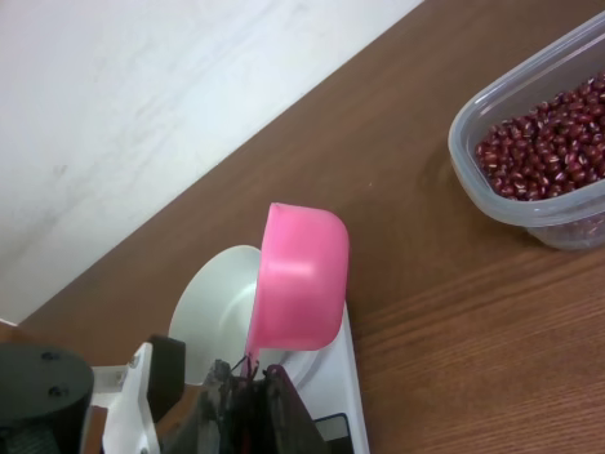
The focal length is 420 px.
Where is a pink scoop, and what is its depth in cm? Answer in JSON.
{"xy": [303, 265], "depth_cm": 10.4}
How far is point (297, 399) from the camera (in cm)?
7.5
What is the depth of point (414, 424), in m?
0.272
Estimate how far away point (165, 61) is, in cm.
57.8
